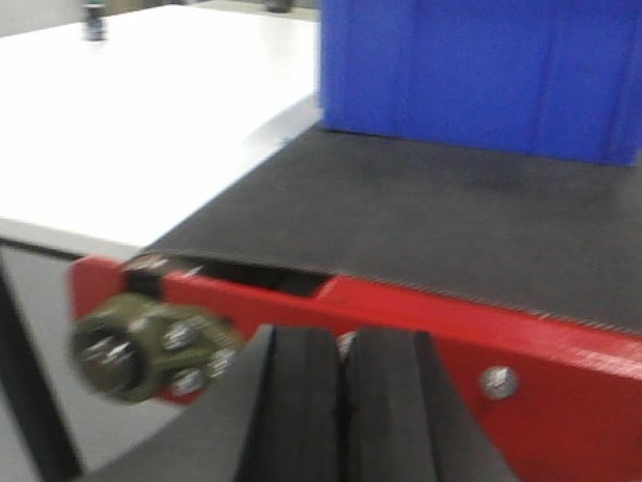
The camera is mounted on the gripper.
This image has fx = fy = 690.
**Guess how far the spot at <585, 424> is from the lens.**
358 mm.

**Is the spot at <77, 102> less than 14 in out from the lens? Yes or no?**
No.

